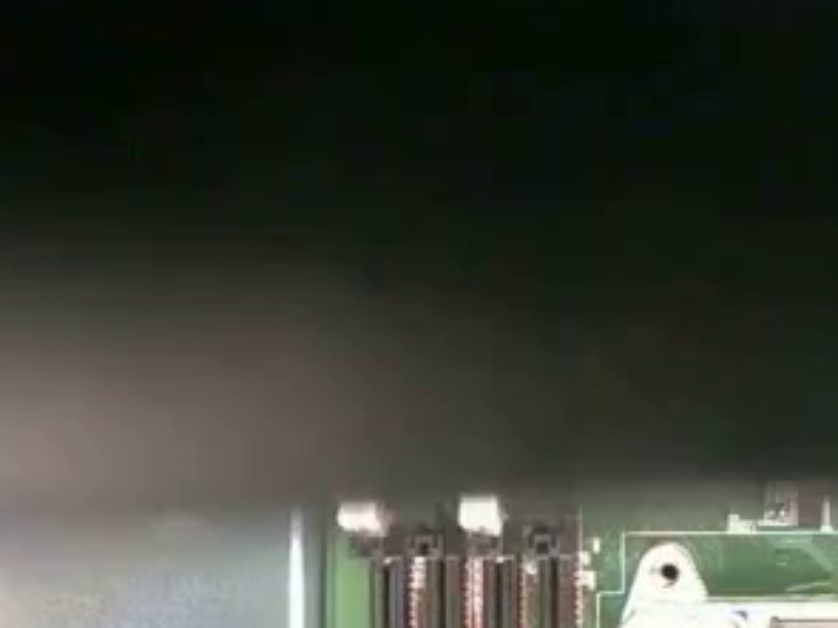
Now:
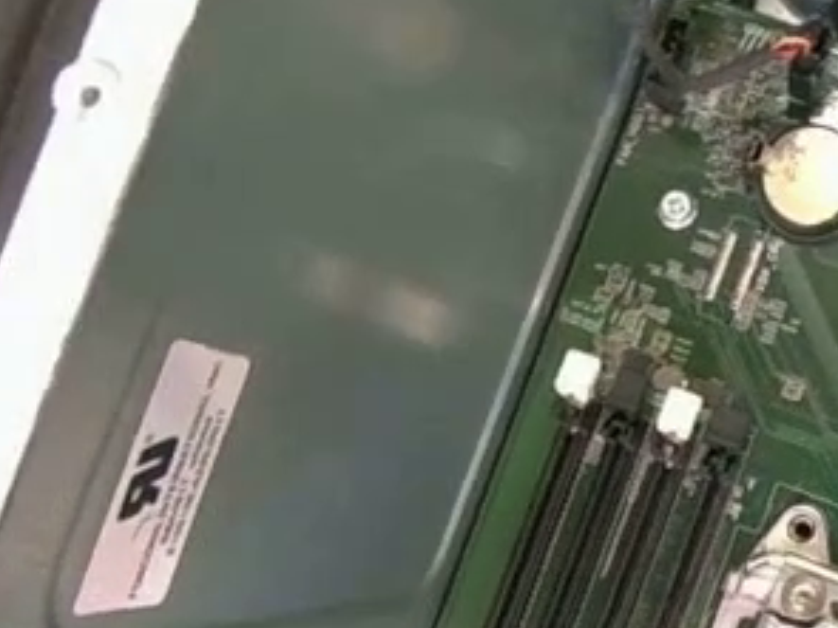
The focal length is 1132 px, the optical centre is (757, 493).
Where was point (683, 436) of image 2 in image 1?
[495, 527]
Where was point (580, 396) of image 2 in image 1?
[373, 526]
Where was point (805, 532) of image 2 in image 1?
[671, 574]
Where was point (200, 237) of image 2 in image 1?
out of view
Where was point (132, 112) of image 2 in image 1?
out of view
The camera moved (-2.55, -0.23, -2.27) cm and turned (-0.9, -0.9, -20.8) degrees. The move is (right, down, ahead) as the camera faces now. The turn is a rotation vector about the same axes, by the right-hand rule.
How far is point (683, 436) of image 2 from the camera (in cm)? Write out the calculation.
Match in image 1: (495, 527)
Lens distortion: small
Without the rotation = (495, 527) rotated by (0.9, 0.9, 20.8) degrees = (521, 418)
Shift in x = 521 - 683 = -162 px
Pixels from centre = 521 - 757 = -236 px
Depth = (focal length * move right - pixels from centre * move ahead) / shift = (1132 * (-2.55) - (-236) * (-2.27)) / (-162) = (-2886.6 - 535.72) / (-162) = -3422.32 / (-162) = 21.1 cm
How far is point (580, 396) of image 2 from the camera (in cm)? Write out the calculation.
Match in image 1: (373, 526)
Lens distortion: small
Without the rotation = (373, 526) rotated by (0.9, 0.9, 20.8) degrees = (409, 374)
Shift in x = 409 - 580 = -171 px
Pixels from centre = 409 - 757 = -348 px
Depth = (focal length * move right - pixels from centre * move ahead) / shift = (1132 * (-2.55) - (-348) * (-2.27)) / (-171) = (-2886.6 - 789.96) / (-171) = -3676.56 / (-171) = 21.5 cm
